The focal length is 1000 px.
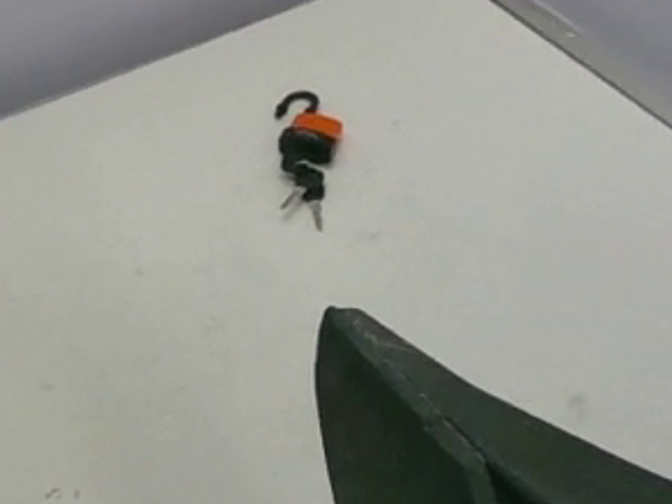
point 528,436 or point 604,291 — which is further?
point 604,291

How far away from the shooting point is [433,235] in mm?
802

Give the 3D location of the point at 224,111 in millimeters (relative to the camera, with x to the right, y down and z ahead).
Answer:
(-100, -125, 886)

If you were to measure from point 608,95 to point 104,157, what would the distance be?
442 millimetres

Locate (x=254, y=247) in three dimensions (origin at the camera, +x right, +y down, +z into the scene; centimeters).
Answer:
(-6.5, -0.4, 78.2)

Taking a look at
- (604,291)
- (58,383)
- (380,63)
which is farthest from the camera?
(380,63)

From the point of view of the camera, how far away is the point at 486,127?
0.889m

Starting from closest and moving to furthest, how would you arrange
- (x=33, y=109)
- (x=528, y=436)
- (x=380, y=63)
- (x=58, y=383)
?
(x=528, y=436) < (x=58, y=383) < (x=33, y=109) < (x=380, y=63)

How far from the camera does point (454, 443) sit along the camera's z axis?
0.096 metres

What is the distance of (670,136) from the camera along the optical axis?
2.942 feet

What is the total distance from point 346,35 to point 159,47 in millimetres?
183

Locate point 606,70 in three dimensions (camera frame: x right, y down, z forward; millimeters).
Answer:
(237, -165, 956)

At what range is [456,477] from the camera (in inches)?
3.47

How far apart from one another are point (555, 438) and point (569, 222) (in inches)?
28.97

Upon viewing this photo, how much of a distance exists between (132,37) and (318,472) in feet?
1.613

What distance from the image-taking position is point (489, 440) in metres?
0.098

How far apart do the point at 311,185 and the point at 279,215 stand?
0.119 feet

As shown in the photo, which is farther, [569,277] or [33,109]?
[33,109]

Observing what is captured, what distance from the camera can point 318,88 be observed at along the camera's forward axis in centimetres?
91.1

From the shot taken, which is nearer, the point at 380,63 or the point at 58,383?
the point at 58,383

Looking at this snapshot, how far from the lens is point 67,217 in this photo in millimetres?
790

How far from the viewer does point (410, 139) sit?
0.874m

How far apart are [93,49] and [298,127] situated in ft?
0.778
